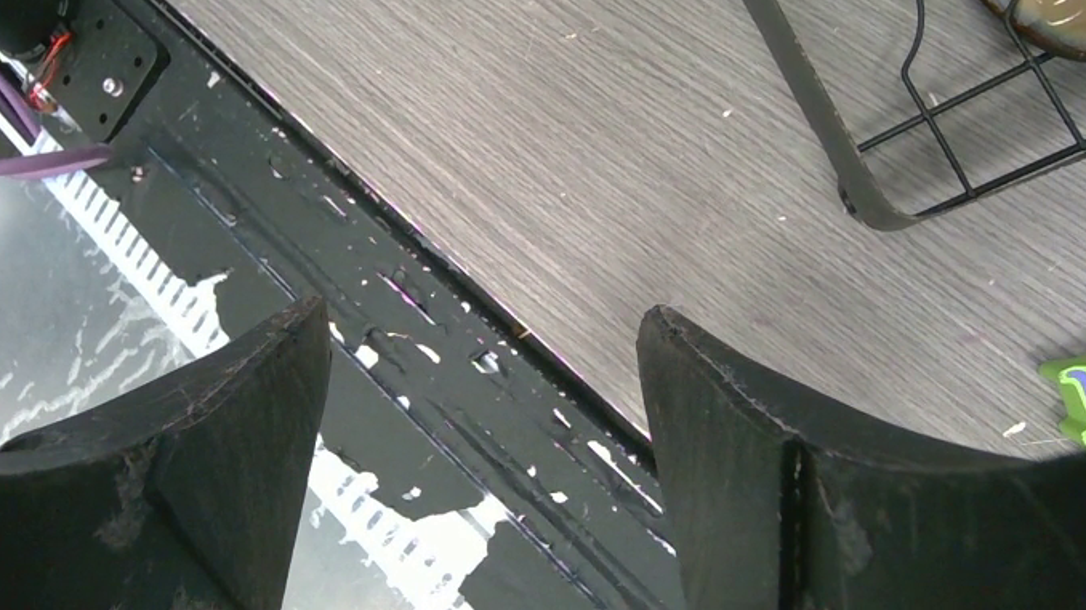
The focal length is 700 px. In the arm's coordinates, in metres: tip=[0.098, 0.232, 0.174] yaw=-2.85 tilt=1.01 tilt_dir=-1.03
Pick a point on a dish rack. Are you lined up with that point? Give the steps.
Dish rack: pixel (1011, 82)
Where the gripper would land, going straight down: (622, 309)
Offset right in the image ~ 0.148 m
Offset up in the image ~ 0.085 m
Image right, in the arm's axes = (cos(yaw), sin(yaw)) = (cos(-2.85), sin(-2.85)) = (-0.958, -0.287)
Image up, in the arm's axes = (-sin(yaw), cos(yaw)) = (0.287, -0.958)
Move = offset right * image right + offset up * image up = 0.148 * (-0.958, -0.287) + 0.085 * (0.287, -0.958) = (-0.117, -0.124) m
New position = tip + move = (0.098, 0.232) + (-0.117, -0.124) = (-0.019, 0.108) m
Length of the move = sqrt((-0.117)**2 + (-0.124)**2) = 0.170 m
Lined up (within 0.02 m)? 0.170 >= 0.02, so no
